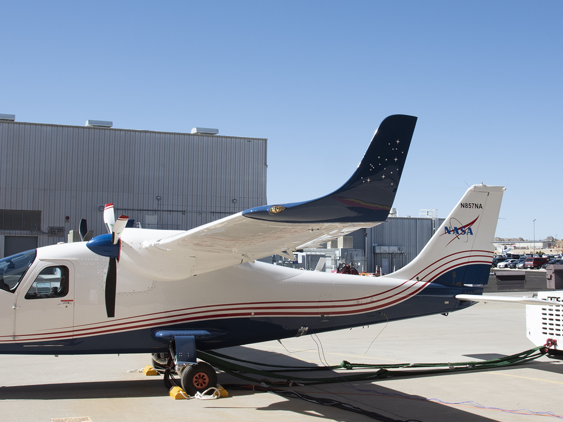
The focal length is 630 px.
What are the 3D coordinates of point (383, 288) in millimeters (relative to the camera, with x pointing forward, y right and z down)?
(12210, 1947, 1482)

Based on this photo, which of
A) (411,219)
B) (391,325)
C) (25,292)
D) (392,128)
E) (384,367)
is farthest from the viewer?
(411,219)

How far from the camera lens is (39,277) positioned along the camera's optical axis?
10.3 meters

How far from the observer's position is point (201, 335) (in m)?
10.7

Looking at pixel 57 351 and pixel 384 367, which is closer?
pixel 57 351

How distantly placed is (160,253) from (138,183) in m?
32.7

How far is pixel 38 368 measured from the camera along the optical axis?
1278 centimetres

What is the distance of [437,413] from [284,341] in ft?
28.4

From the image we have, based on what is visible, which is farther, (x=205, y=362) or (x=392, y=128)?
(x=205, y=362)

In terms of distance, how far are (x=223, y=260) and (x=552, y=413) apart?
5359 mm

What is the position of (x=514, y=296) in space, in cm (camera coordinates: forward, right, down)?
(1197, 437, 161)

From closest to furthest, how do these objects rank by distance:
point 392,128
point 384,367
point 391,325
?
point 392,128 → point 384,367 → point 391,325

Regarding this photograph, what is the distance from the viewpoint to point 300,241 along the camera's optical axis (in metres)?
8.14

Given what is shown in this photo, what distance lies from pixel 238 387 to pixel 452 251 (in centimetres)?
531

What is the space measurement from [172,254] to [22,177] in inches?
1318

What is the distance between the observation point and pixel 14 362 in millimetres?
13554

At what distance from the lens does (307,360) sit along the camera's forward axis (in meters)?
13.8

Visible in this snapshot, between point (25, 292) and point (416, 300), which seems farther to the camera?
point (416, 300)

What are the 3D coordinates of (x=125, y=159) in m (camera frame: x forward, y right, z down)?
(41.68, -10.26, -3.37)

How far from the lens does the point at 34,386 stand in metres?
10.9

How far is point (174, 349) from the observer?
415 inches

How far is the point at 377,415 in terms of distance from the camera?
8845 mm

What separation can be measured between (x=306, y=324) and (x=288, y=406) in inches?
87.7
